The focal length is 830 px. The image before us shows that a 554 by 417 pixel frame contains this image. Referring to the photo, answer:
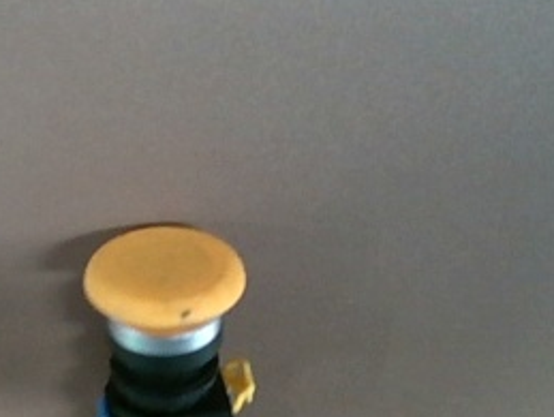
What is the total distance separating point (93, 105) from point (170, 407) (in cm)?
7.6

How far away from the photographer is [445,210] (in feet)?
0.769

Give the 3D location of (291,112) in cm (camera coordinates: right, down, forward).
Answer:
(0.3, -2.3, 20.9)

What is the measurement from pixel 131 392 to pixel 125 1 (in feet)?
0.302

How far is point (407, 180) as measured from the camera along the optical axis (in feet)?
0.744

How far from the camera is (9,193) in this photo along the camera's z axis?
0.198 metres

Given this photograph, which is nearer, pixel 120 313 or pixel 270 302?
pixel 120 313

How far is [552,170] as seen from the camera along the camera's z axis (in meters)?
0.237

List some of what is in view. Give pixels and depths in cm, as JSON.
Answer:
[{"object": "button", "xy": [167, 373], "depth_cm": 19.7}]

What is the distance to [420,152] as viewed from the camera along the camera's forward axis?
0.224 meters

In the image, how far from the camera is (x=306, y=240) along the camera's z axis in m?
0.227

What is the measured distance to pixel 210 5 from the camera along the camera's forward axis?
0.193 metres

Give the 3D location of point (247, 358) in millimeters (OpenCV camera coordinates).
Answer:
(-9, 43, 239)

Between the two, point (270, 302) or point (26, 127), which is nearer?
point (26, 127)

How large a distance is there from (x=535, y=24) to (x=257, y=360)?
11.1 cm

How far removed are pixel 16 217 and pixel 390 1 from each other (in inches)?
3.98

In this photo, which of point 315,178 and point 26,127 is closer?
point 26,127

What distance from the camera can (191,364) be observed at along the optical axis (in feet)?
0.648
